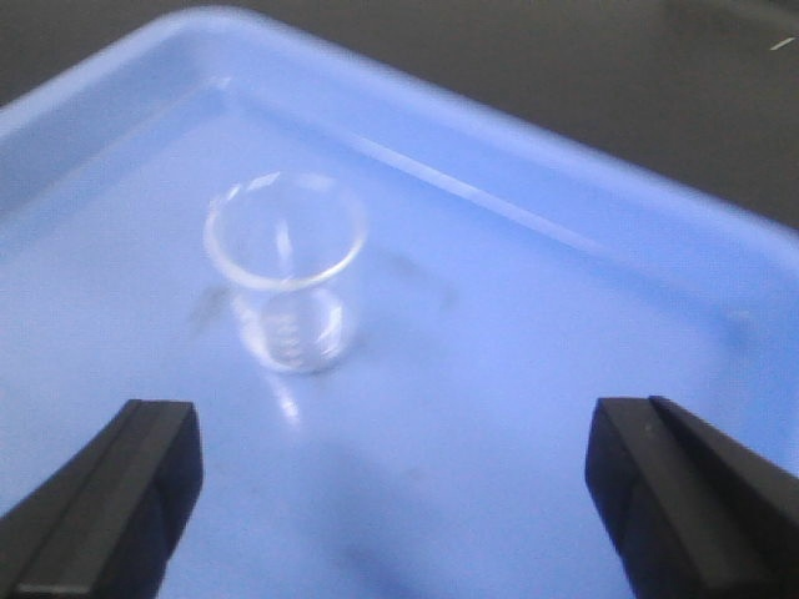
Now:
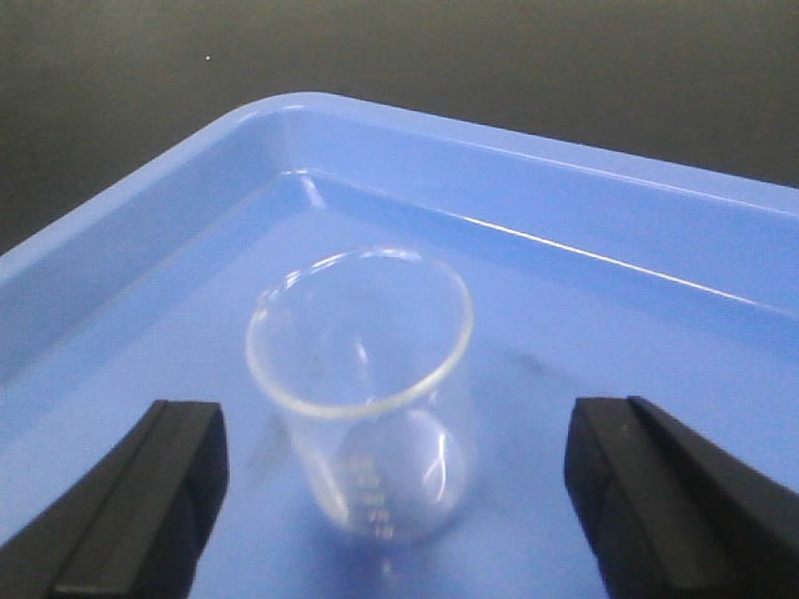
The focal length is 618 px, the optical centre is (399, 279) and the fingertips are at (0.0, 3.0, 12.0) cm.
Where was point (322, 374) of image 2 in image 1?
[257, 256]
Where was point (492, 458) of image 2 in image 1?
[371, 324]
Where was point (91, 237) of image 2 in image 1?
[39, 125]
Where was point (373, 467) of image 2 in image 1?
[291, 321]
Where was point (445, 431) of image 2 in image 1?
[341, 303]
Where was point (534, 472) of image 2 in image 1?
[400, 335]
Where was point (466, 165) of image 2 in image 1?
[364, 98]
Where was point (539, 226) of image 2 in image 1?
[420, 155]
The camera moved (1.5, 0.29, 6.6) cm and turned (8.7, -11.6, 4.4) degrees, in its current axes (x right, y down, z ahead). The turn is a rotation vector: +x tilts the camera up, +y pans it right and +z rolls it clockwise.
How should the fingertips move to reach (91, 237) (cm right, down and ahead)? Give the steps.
In image 1: (39, 125)
Lens distortion: small
Without the rotation = (39, 125) rotated by (-8.7, 11.6, -4.4) degrees = (190, 251)
Parallax in x = 190 - 91 = 99 px
Pixels from centre = 190 - 399 = -209 px
Depth = (focal length * move right - pixels from centre * move ahead) / parallax = (618 * 1.5 - (-209) * 6.6) / 99 = (927 - (-1379.4)) / 99 = 2306.4 / 99 = 23.3 cm
Right of the camera = (x - centre x) * depth / focal length = (91 - 399) * 23.3 / 618 = -11.6 cm
Down from the camera = (y - centre y) * depth / focal length = (237 - 279) * 23.3 / 618 = -1.6 cm
From the fingertips = (right, down, depth) - fingertips = (-11.6, -1.6, 23.3) - (0.0, 3.0, 12.0) = (-11.6, -4.6, 11.3) cm
Would closing now pinch that exact spot? no
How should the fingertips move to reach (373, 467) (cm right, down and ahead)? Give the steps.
In image 1: (291, 321)
Lens distortion: small
Without the rotation = (291, 321) rotated by (-8.7, 11.6, -4.4) degrees = (424, 419)
Parallax in x = 424 - 373 = 51 px
Pixels from centre = 424 - 399 = 25 px
Depth = (focal length * move right - pixels from centre * move ahead) / parallax = (618 * 1.5 - 25 * 6.6) / 51 = (927 - 165) / 51 = 762 / 51 = 14.9 cm
Right of the camera = (x - centre x) * depth / focal length = (373 - 399) * 14.9 / 618 = -0.6 cm
Down from the camera = (y - centre y) * depth / focal length = (467 - 279) * 14.9 / 618 = 4.5 cm
From the fingertips = (right, down, depth) - fingertips = (-0.6, 4.5, 14.9) - (0.0, 3.0, 12.0) = (-0.6, 1.5, 2.9) cm
Would closing now pinch that exact spot? no
